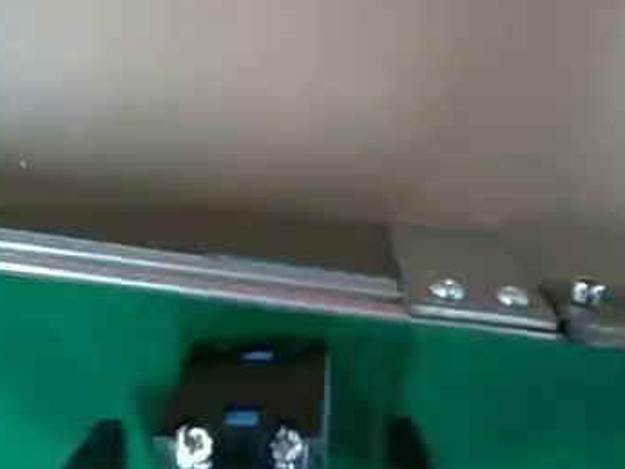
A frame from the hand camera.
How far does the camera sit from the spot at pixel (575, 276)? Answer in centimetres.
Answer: 22.1
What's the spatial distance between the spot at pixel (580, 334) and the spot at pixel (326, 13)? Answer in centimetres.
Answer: 11.2
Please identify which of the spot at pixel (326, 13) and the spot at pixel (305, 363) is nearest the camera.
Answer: spot at pixel (305, 363)
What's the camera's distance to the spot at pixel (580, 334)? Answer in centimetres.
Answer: 15.3
